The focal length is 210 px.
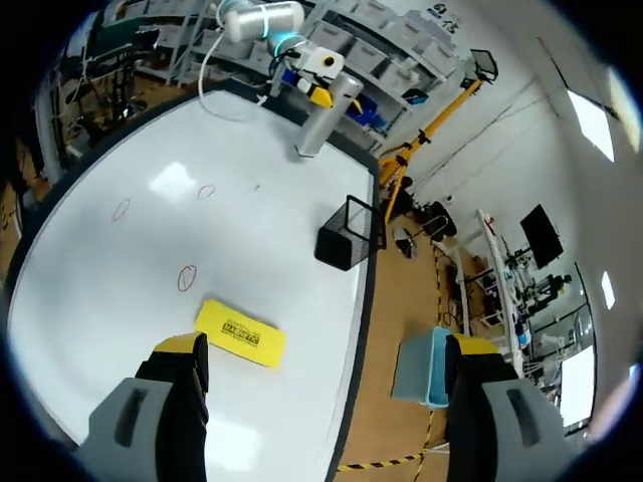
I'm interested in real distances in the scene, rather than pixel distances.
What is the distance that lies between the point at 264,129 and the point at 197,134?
18.3cm

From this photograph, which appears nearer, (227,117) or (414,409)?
(227,117)

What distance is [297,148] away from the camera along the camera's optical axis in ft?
1.291

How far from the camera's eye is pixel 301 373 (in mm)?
252

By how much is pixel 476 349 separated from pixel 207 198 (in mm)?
371

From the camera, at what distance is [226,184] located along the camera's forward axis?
1.096 ft

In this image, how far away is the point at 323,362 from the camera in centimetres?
27.5

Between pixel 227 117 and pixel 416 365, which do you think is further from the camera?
pixel 416 365

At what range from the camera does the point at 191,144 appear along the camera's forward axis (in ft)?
1.082

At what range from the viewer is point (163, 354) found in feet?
0.188

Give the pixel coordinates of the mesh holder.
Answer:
(346,235)

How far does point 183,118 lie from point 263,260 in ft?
1.327

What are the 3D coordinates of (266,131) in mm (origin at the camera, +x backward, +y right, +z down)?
(-474, -156, -297)

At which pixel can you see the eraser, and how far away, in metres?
(239, 332), 0.215 metres

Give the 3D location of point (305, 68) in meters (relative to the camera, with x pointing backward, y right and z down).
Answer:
(-0.303, -0.041, -0.344)

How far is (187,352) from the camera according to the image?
2.55 inches

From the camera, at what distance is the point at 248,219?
32.7 centimetres

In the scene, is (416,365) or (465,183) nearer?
(416,365)

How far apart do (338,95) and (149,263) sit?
386mm
